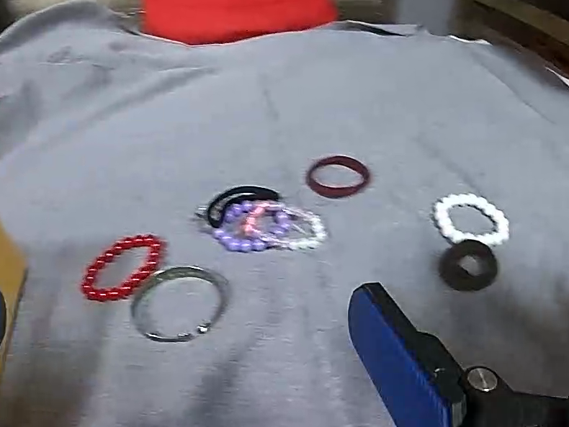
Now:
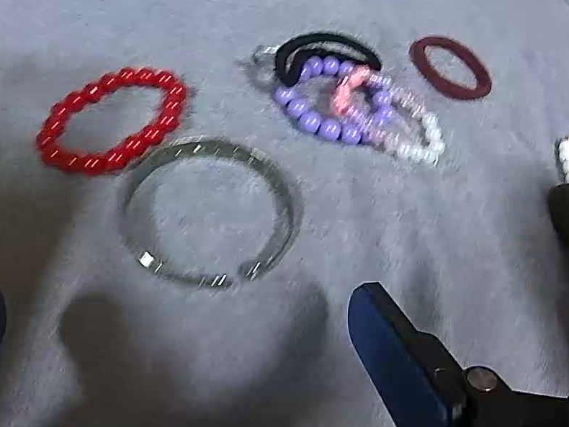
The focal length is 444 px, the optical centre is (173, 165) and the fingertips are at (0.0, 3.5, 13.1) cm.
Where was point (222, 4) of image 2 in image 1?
[178, 181]
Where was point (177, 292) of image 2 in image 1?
[166, 346]
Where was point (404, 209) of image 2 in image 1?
[297, 279]
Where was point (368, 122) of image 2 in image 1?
[269, 235]
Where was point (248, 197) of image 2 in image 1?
[201, 293]
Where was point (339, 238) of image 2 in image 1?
[253, 304]
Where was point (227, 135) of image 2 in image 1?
[186, 263]
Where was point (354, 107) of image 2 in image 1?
[258, 229]
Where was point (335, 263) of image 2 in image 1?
[250, 317]
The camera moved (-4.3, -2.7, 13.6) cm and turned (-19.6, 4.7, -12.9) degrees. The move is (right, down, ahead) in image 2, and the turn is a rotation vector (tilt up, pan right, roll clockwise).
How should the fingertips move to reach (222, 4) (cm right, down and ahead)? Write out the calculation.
Same point in image 1: (178, 181)
Lens distortion: small
Without the rotation = (178, 181) rotated by (19.6, -4.7, 12.9) degrees = (155, 22)
Parallax in x = 155 - 222 = -67 px
Pixels from centre = 155 - 173 = -18 px
Depth = (focal length * move right - pixels from centre * move ahead) / parallax = (444 * (-4.3) - (-18) * 13.6) / (-67) = (-1909.2 - (-244.8)) / (-67) = -1664.4 / (-67) = 24.8 cm
Right of the camera ~ 2.9 cm
Down from the camera ~ -9.5 cm
From the fingertips = (right, down, depth) - fingertips = (2.9, -9.5, 24.8) - (0.0, 3.5, 13.1) = (2.9, -13.0, 11.7) cm
Is that point where the fingertips would close? no
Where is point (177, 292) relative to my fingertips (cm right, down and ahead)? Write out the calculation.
Same point in image 1: (166, 346)
Lens distortion: too large to triangulate
Depth by eye ~ 14.0 cm
Right of the camera = (x - centre x) * depth / focal length = (177 - 173) * 14.0 / 444 = 0.1 cm
Down from the camera = (y - centre y) * depth / focal length = (292 - 165) * 14.0 / 444 = 4.0 cm
From the fingertips = (right, down, depth) - fingertips = (0.1, 4.0, 14.0) - (0.0, 3.5, 13.1) = (0.1, 0.5, 0.9) cm
Is that point where the fingertips would close? maybe
